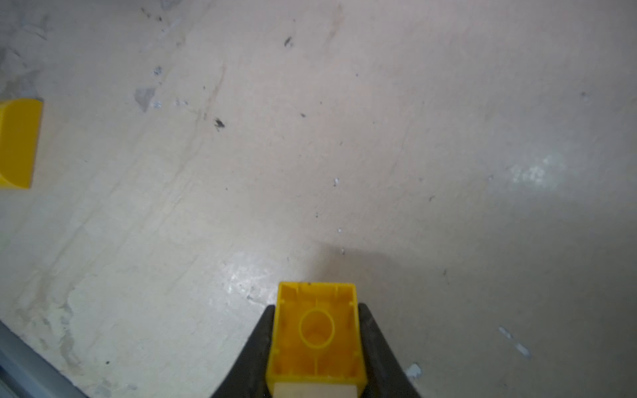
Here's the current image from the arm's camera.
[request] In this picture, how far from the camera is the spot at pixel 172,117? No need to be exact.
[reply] 6 inches
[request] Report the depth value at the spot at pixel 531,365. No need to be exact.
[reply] 4 inches
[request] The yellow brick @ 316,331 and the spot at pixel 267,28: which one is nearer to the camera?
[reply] the yellow brick @ 316,331
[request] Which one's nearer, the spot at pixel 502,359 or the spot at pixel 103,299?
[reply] the spot at pixel 502,359
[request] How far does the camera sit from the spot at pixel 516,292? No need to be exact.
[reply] 4 inches
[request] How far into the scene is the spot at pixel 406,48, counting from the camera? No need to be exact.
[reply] 5 inches
